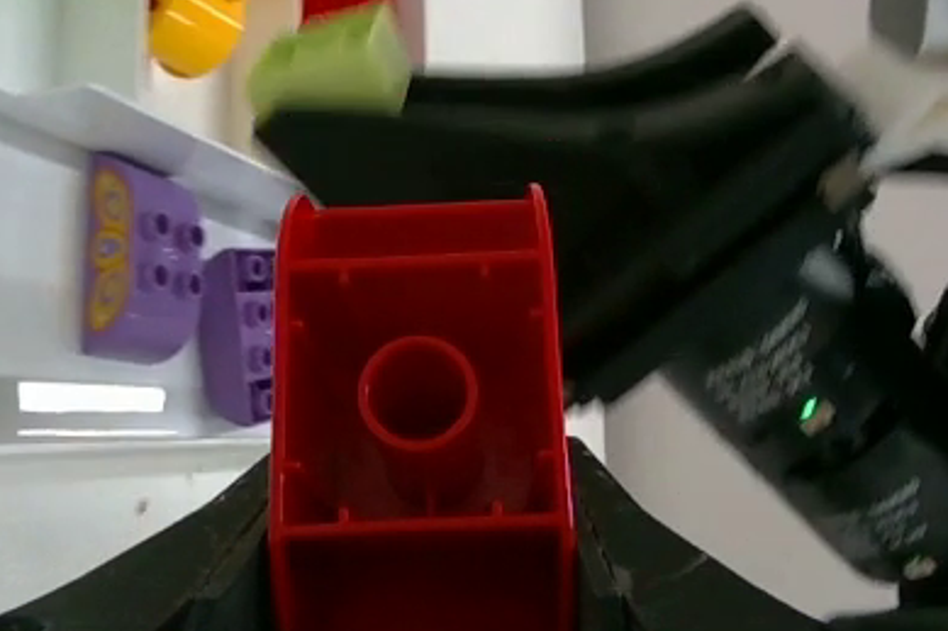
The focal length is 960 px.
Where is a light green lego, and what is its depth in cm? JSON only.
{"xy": [347, 62], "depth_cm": 21.0}
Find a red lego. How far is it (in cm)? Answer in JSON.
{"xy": [422, 542], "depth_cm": 10.4}
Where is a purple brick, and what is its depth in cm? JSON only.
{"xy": [147, 225], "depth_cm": 28.8}
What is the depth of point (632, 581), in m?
0.088
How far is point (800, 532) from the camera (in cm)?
80.3
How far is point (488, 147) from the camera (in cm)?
20.8
